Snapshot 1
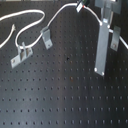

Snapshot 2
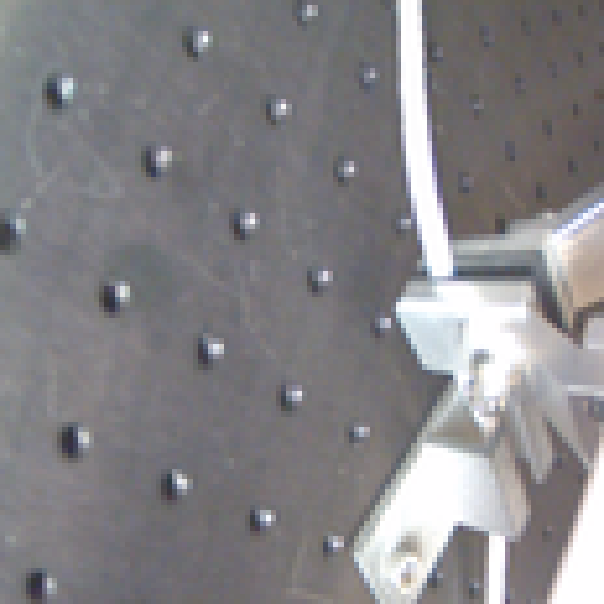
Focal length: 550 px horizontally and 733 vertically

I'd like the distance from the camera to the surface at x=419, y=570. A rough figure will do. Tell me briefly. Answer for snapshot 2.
164 mm, roughly.
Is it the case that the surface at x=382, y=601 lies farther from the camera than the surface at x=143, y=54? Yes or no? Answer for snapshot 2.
Yes.
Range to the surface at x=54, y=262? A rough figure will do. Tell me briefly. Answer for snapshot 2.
Approximately 107 mm.
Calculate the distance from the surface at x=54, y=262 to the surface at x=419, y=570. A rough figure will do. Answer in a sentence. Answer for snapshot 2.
My estimate is 126 mm.
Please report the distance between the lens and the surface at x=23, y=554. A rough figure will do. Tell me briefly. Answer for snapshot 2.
101 mm from the camera.
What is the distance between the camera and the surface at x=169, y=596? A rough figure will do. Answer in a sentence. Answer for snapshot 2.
It's about 120 mm away.
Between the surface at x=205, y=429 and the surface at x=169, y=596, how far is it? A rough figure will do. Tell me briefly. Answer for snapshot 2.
Roughly 31 mm.
